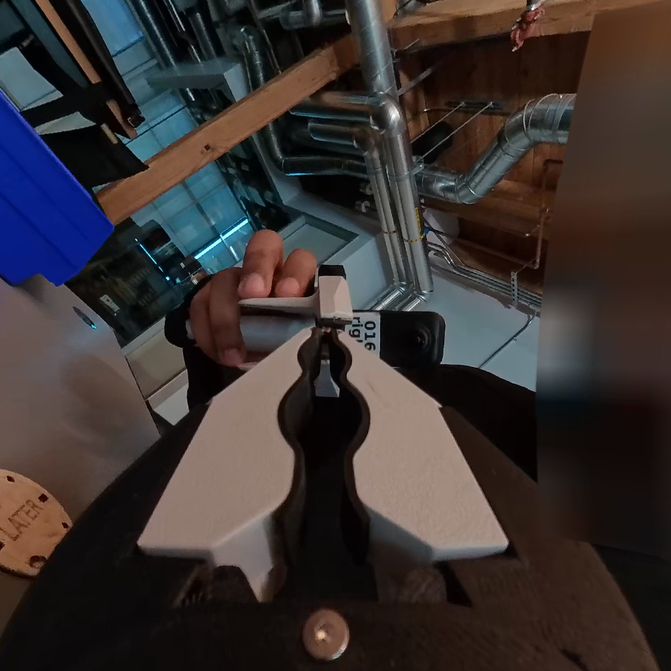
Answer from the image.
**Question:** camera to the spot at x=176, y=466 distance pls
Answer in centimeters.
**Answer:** Roughly 7.6 cm.

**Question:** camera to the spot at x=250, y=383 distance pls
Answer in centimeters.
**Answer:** The camera is 10.3 cm from the spot at x=250, y=383.

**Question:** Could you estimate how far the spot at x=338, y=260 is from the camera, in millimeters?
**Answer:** Its depth is about 3457 mm.

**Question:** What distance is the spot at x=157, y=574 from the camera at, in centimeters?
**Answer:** The camera is 5.7 cm from the spot at x=157, y=574.

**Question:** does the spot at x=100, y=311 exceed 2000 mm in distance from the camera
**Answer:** yes

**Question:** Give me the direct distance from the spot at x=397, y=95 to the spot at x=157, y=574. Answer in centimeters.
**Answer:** Roughly 322.2 cm.

